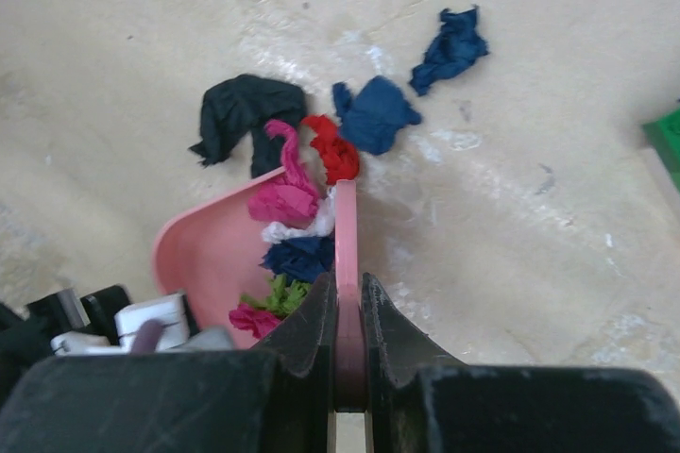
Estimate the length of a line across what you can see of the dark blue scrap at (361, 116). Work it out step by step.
True span: about 4.8 cm
Endpoints: (340, 135), (396, 87)
Span in the image = sqrt((396 - 340)^2 + (135 - 87)^2) = 74 px
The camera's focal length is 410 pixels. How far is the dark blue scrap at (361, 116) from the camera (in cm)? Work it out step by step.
Distance = focal length * true span / span in the image = 410 * 4.8 / 74 = 26.6 cm
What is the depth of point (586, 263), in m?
0.269
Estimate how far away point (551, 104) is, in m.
0.260
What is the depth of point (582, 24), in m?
0.250
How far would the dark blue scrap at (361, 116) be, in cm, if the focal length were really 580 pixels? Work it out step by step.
Distance = focal length * true span / span in the image = 580 * 4.8 / 74 = 37.6 cm
